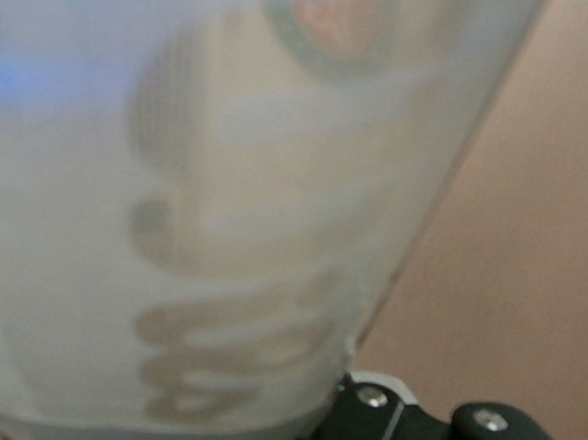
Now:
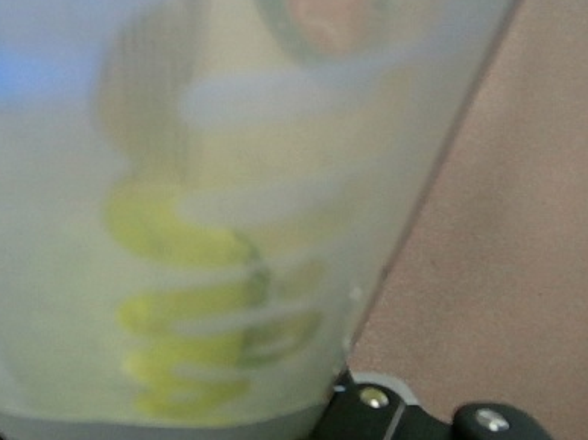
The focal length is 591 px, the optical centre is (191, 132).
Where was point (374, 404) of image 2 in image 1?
on the gripper
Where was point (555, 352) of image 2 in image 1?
out of view
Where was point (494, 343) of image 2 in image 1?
out of view
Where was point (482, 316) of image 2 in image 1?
out of view
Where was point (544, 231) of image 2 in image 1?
hidden
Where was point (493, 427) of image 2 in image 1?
on the gripper
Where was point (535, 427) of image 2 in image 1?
on the gripper
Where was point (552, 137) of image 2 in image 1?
[533, 329]
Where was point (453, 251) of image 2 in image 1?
out of view
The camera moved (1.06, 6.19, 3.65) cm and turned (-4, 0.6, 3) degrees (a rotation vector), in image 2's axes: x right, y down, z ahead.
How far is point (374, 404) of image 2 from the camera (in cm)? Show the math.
Match in image 1: it moves with the camera, so can't triangulate
Depth ≈ 11.0 cm
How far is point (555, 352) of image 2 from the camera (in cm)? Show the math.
Match in image 1: out of view, so can't triangulate
Depth ≈ 17.4 cm
